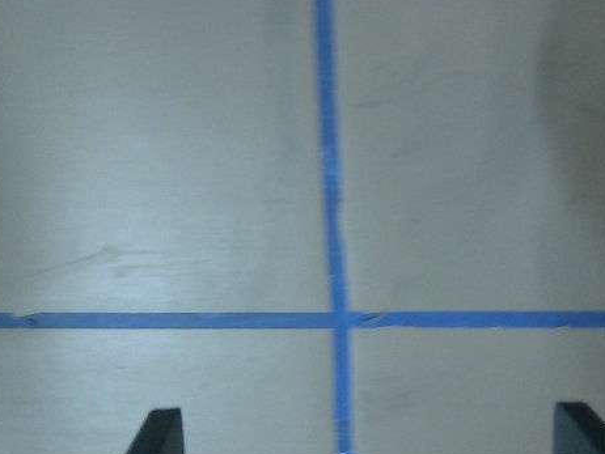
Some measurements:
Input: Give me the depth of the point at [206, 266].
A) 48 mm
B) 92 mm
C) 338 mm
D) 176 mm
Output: C)
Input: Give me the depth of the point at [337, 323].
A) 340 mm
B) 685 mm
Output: A)
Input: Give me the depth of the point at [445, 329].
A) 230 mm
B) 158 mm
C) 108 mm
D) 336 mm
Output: D)
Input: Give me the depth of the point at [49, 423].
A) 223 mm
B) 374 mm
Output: B)
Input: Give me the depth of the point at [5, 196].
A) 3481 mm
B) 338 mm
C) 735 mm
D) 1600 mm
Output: B)
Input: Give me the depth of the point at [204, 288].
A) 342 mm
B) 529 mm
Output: A)
